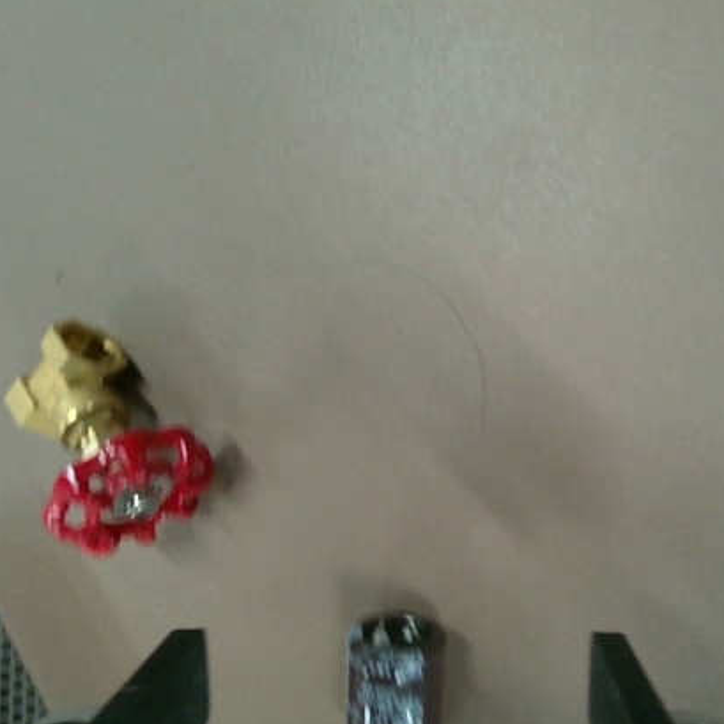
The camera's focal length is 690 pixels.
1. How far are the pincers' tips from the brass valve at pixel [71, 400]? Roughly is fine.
Right now, the brass valve at pixel [71, 400] is 5 inches from the gripper tips.
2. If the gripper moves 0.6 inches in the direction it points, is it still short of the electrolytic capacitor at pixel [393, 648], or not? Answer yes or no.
Yes.
